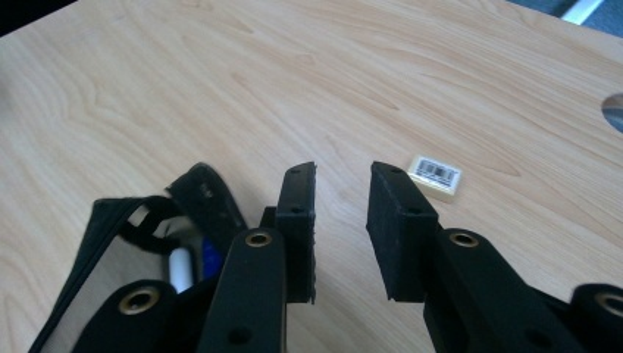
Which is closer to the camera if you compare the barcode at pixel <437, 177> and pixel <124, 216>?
Closer: pixel <124, 216>
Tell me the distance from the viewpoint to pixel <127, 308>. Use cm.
6 centimeters or so.
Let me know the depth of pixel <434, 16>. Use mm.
Around 319 millimeters.
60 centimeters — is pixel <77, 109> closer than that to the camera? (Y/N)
Y.
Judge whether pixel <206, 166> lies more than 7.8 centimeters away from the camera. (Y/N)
Y.
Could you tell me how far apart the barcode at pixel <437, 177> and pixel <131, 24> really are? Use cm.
It's about 36 centimeters.
